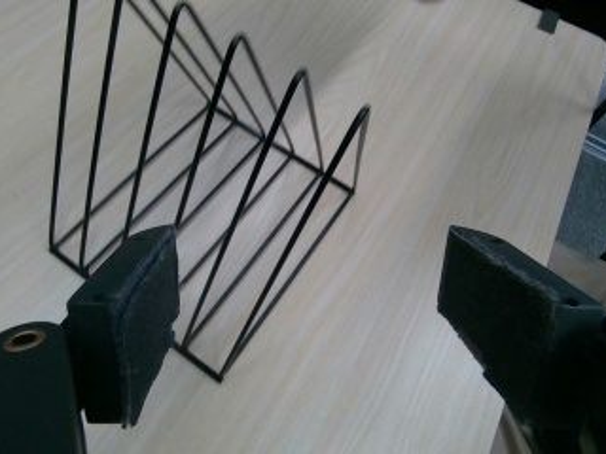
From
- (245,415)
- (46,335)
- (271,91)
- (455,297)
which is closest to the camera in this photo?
(46,335)

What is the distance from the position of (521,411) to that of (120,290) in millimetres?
75

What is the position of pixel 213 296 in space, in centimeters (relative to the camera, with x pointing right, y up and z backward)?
(-6.8, -5.2, -30.3)

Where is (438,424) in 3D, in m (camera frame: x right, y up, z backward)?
(0.093, -0.137, -0.289)

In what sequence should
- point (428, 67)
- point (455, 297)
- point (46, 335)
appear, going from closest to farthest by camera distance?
point (46, 335)
point (455, 297)
point (428, 67)

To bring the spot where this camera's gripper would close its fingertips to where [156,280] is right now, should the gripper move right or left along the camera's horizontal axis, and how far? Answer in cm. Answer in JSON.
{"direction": "left", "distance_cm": 3.1}

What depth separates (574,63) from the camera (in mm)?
509

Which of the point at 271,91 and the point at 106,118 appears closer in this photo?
the point at 106,118

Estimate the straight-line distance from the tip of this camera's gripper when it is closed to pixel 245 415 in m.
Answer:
0.200

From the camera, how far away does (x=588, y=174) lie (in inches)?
51.42

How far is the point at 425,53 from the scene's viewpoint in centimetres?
47.4

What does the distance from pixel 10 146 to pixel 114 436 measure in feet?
0.839

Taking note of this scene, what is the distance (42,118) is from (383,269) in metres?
0.328

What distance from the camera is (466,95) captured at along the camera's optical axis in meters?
0.452

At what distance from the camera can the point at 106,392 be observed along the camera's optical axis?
67mm

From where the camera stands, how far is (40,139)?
343 millimetres

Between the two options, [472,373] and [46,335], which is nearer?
[46,335]

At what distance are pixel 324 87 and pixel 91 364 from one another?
0.398 meters

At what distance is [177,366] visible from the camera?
27.5 cm

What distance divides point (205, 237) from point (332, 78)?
0.223 metres

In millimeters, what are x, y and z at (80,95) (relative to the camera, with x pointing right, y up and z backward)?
(-209, 124, -371)

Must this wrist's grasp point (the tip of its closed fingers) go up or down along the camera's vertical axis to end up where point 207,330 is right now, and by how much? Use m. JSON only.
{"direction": "down", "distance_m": 0.067}

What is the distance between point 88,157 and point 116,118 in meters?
0.049

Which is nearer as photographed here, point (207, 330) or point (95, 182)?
point (207, 330)

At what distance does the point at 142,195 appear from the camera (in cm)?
33.4

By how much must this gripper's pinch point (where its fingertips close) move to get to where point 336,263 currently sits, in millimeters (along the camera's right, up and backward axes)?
(24, -22, -219)

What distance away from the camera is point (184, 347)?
27.8cm
